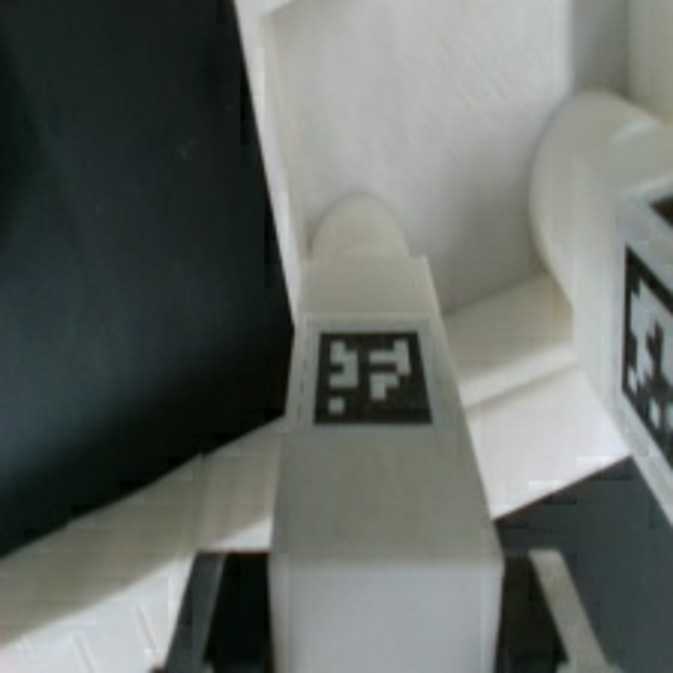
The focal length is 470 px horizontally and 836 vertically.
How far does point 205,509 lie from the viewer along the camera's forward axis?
14.5cm

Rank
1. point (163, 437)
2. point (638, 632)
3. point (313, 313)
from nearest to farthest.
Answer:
1. point (313, 313)
2. point (163, 437)
3. point (638, 632)

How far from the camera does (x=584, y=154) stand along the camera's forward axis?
114mm

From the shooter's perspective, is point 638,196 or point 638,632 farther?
point 638,632

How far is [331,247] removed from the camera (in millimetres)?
136

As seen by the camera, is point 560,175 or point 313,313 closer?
point 313,313

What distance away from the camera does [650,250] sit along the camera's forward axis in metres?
0.089

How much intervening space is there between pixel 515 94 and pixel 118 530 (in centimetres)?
14.2

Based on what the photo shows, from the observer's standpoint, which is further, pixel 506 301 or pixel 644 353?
pixel 506 301

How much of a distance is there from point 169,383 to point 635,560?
0.567ft

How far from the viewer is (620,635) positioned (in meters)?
0.188

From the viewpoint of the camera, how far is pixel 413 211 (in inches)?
5.53

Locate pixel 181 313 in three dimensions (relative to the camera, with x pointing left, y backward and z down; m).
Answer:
(0.050, -0.149, -0.003)

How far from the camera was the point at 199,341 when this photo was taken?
0.151 m

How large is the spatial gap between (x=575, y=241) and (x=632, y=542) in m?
0.096

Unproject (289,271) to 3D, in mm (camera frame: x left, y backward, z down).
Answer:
(12, -115, -8)

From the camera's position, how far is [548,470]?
5.13 inches

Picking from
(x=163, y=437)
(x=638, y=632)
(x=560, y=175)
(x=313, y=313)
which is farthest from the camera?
(x=638, y=632)

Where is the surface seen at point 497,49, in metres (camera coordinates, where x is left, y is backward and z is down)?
(-0.042, -0.130, -0.043)

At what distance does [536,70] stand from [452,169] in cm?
2.7

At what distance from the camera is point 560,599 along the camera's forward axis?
7.4 centimetres

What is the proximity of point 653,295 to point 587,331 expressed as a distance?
1.17 inches

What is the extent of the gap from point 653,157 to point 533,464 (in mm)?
52
